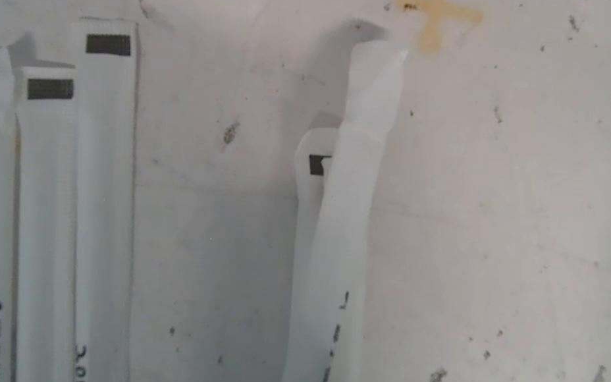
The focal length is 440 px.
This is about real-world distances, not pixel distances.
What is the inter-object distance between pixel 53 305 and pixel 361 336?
76 millimetres

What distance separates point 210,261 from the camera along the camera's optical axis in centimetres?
11.2

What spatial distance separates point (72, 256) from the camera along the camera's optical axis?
109 mm

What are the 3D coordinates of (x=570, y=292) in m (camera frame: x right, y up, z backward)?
(0.072, -0.026, -0.121)

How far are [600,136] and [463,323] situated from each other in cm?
6.2

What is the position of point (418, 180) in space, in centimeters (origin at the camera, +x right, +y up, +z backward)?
(3.0, 0.3, -11.8)

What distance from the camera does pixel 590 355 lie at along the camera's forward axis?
0.122 m

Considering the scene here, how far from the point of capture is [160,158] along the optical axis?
0.111 m

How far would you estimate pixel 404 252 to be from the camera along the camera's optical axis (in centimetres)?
11.7

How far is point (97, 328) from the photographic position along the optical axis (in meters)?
0.109

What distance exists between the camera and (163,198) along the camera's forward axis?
111 millimetres

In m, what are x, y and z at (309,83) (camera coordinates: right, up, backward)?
(0.001, 0.026, -0.115)

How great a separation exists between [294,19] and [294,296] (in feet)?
0.220

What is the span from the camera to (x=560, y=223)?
0.121 metres

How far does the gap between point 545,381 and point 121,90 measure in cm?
13.1

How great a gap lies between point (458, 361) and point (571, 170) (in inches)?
2.26

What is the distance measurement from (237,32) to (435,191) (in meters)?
0.065

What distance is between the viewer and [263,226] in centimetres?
11.3
